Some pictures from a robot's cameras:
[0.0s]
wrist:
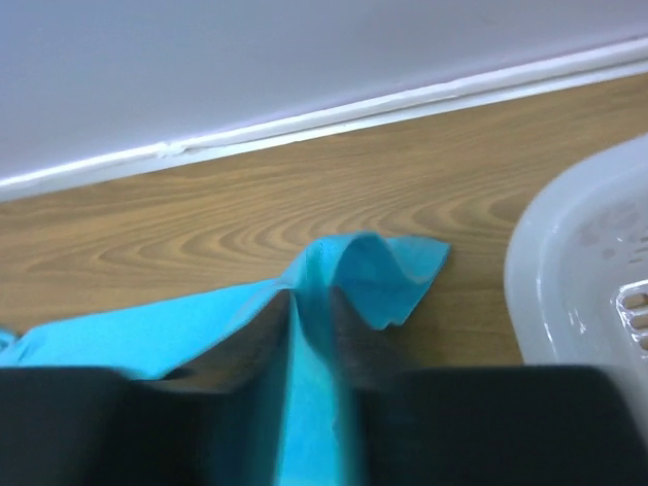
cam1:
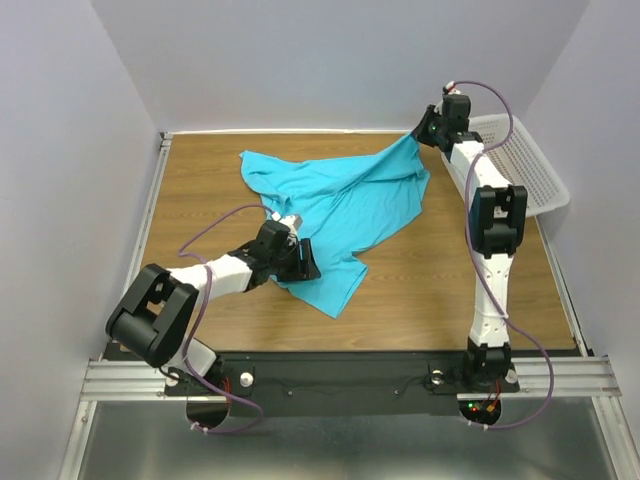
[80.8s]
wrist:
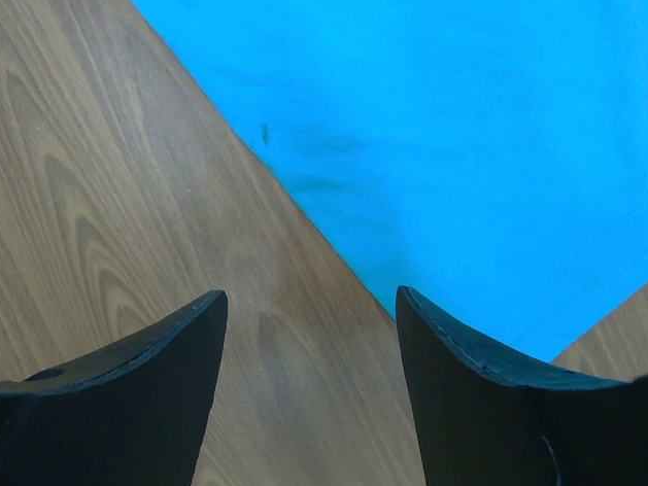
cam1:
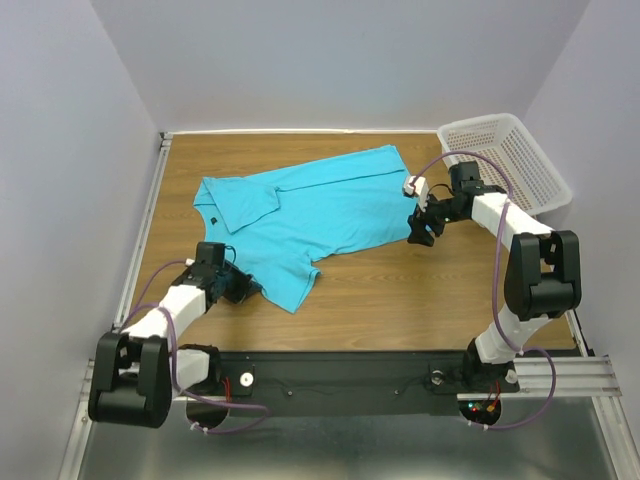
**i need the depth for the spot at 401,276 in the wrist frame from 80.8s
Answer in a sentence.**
Its depth is about 21 centimeters.

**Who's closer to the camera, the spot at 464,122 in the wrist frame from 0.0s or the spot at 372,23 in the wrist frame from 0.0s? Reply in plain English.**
The spot at 372,23 in the wrist frame from 0.0s, it seems.

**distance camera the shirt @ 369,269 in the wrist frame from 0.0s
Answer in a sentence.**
That's 18 centimeters.

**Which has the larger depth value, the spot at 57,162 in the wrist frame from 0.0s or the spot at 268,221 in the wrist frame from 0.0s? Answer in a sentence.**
The spot at 57,162 in the wrist frame from 0.0s is farther.

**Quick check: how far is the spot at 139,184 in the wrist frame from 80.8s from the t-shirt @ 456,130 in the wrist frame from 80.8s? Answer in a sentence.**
That's roughly 16 centimeters.

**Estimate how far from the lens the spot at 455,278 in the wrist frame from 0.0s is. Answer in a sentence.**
It's roughly 22 centimeters from the lens.

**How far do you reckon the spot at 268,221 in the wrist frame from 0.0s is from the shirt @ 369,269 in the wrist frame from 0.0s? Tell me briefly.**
Around 12 centimeters, point to point.

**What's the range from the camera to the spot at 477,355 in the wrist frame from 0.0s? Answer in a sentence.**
It's about 21 centimeters away.

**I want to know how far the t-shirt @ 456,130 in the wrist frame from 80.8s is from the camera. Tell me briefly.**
Approximately 20 centimeters.

